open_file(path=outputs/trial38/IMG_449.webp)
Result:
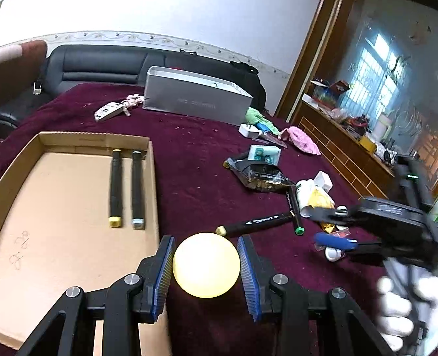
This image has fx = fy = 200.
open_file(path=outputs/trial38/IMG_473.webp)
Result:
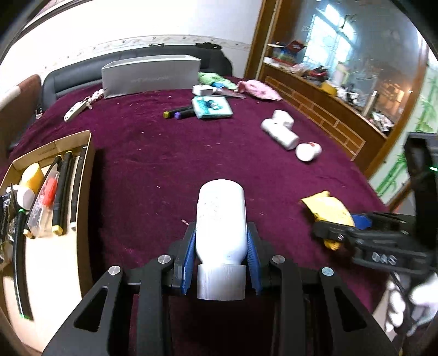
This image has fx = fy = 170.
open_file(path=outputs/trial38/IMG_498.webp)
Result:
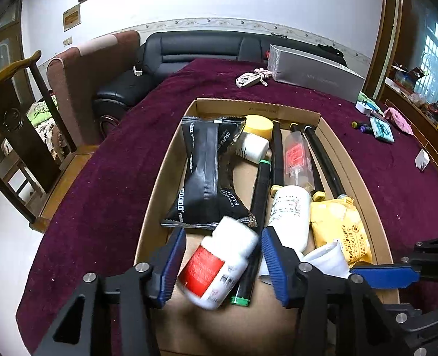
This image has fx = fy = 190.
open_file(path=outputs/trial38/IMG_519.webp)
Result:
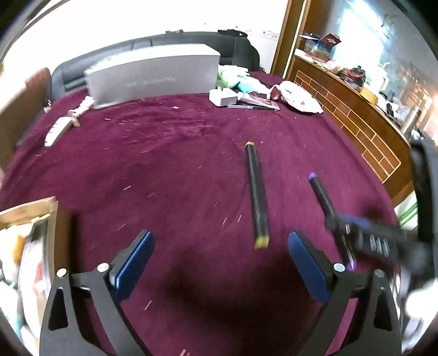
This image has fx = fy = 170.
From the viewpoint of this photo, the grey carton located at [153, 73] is 26 cm away.
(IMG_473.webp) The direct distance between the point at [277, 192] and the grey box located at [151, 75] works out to 43 cm.
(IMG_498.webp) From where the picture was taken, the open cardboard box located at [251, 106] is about 25 cm away.
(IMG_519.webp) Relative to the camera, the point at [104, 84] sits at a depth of 23 cm.
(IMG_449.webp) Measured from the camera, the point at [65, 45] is 95 cm away.
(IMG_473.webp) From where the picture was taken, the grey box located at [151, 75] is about 36 cm away.
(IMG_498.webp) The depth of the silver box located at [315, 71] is 40 cm.
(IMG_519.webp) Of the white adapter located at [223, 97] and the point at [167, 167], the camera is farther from the white adapter located at [223, 97].
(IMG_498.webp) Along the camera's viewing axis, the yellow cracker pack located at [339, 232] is 12 cm out.
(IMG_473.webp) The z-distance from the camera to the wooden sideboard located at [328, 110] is 76 cm.
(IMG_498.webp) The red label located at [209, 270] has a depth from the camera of 9 cm.
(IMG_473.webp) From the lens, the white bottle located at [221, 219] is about 10 cm away.
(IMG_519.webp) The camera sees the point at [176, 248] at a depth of 15 cm.
